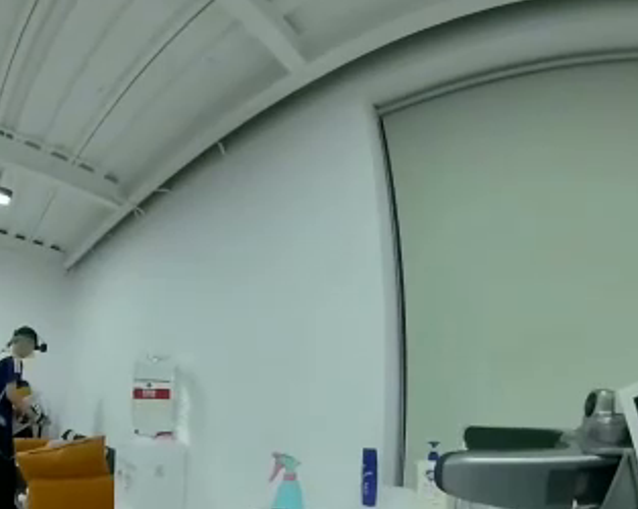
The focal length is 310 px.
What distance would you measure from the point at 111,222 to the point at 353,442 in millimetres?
2892

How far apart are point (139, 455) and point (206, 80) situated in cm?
212.2

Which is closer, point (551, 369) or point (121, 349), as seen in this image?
point (551, 369)

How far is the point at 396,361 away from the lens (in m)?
1.05

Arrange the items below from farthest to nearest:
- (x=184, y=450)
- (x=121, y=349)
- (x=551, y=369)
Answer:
(x=121, y=349) > (x=184, y=450) > (x=551, y=369)

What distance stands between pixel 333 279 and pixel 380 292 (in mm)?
203

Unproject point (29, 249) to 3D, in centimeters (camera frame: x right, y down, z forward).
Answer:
(-366.0, -33.8, 303.8)

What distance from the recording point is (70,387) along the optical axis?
2.44 m

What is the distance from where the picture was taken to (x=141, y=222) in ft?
8.15

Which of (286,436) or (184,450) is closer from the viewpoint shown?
(286,436)

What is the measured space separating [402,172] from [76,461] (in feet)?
7.46

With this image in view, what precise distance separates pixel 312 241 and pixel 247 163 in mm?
808

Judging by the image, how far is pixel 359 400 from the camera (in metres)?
0.96

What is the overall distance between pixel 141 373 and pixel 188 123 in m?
1.70

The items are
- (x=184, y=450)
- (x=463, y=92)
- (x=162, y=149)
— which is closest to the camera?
(x=184, y=450)

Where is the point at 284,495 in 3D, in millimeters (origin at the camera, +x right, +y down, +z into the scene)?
(-64, 542, 550)

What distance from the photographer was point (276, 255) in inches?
56.24

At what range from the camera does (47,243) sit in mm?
3151

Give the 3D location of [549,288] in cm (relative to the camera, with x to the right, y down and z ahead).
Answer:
(78.2, 6.7, 95.9)

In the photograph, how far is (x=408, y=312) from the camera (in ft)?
3.85

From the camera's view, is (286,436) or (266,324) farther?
(266,324)

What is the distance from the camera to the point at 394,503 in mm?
711

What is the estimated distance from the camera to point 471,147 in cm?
132.1
